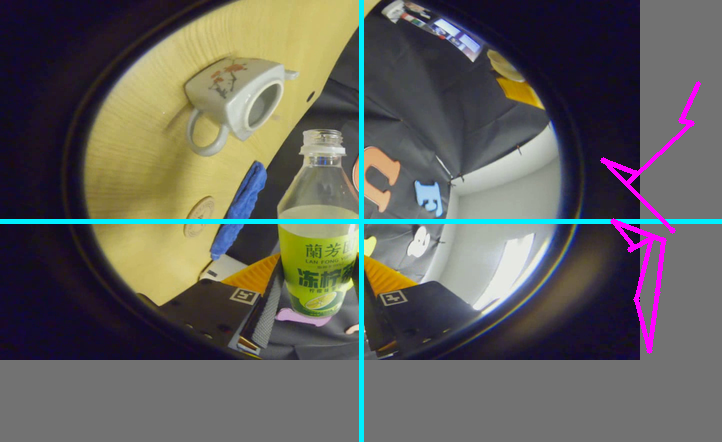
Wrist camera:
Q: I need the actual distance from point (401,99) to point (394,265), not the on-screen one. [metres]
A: 1.084 metres.
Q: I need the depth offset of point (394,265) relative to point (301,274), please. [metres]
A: 0.691 metres.
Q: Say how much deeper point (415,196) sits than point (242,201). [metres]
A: 0.464 metres.
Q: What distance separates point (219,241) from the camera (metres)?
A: 0.421 metres.
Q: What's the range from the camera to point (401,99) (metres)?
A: 0.673 metres.
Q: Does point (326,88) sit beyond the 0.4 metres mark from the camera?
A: Yes.
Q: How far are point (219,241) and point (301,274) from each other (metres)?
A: 0.484 metres.
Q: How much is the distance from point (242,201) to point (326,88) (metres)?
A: 0.815 metres.
